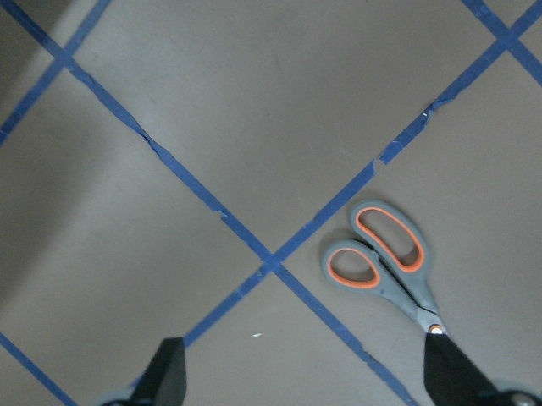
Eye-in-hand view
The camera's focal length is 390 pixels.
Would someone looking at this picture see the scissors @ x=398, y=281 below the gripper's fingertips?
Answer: no
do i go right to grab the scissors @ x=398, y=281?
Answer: yes
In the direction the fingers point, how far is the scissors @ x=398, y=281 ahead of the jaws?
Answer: 157 millimeters
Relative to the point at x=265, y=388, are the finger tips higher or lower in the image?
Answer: higher
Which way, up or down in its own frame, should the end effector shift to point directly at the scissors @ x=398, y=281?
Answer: down
